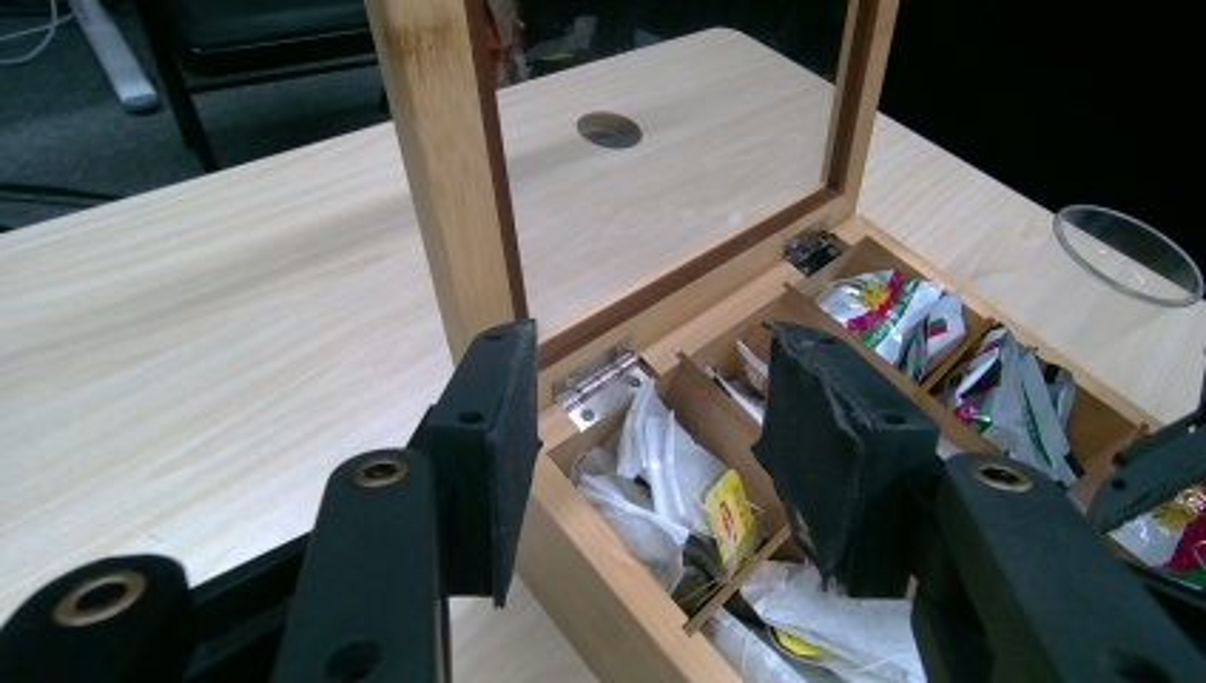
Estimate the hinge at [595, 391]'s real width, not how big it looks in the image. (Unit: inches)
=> 0.7 inches
